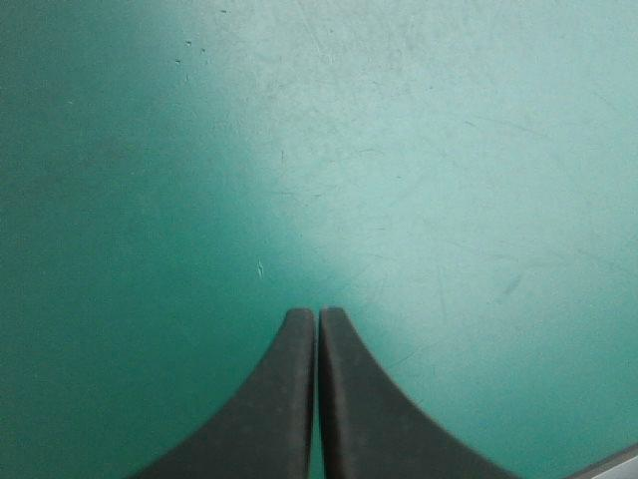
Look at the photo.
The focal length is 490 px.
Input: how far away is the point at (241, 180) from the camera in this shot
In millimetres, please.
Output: That's 285 mm.
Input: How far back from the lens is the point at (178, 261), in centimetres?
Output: 28.1 cm, roughly.
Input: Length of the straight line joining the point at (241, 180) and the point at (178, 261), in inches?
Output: Around 2.3 in.
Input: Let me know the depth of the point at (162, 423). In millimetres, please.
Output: Somewhere near 273 mm.
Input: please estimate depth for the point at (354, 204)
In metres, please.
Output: The depth is 0.283 m.
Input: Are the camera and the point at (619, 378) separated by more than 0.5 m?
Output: No
